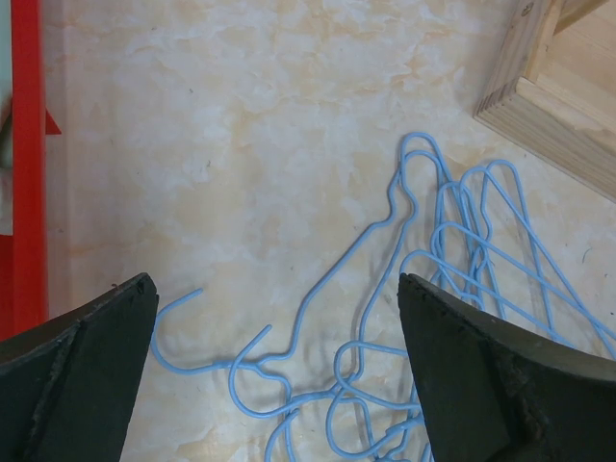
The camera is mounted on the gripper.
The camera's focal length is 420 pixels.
Which of the surface at (423, 397) and the surface at (39, 320) is at the front, depth-wise?
surface at (423, 397)

Find the distance between the surface at (417, 430) and the camera. In cm, please. Number only.
33.4

What's the depth to the surface at (490, 411), in cm? Number only.
8.9

Estimate how far the surface at (417, 430) lies from the surface at (423, 397) in the physical scene. In cm, please. Number only.
23.8

Is the camera closer to the surface at (555, 324) than to the surface at (122, 171)? True or false?
false

Guess how far the surface at (348, 67) is from the lens. In cm, please. Number only.
36.7

Based on this photo, what's the distance between the surface at (122, 171) and the surface at (39, 320), in cm? Number only.
12.2

